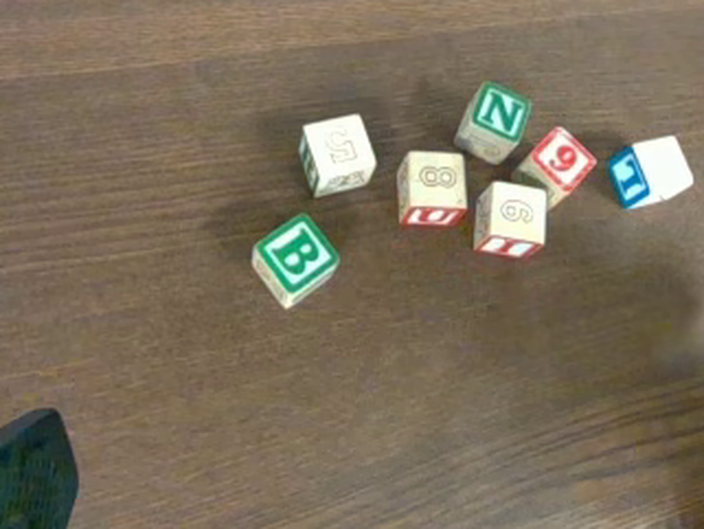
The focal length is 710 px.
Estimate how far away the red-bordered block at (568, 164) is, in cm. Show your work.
True span ≈ 3.1 cm
Edges: (542, 139), (583, 179)
Span in the image = √((583 − 542)² + (179 − 139)²) = 57 px
Distance = focal length × true span / span in the image = 710 × 3.1 / 57 = 38.6 cm
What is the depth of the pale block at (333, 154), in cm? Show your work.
True span ≈ 3.6 cm
Edges: (303, 165), (369, 143)
Span in the image = √((369 − 303)² + (165 − 143)²) = 70 px
Distance = focal length × true span / span in the image = 710 × 3.6 / 70 = 36.5 cm
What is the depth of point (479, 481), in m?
0.348
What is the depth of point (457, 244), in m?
0.391
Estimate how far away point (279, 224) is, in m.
0.369
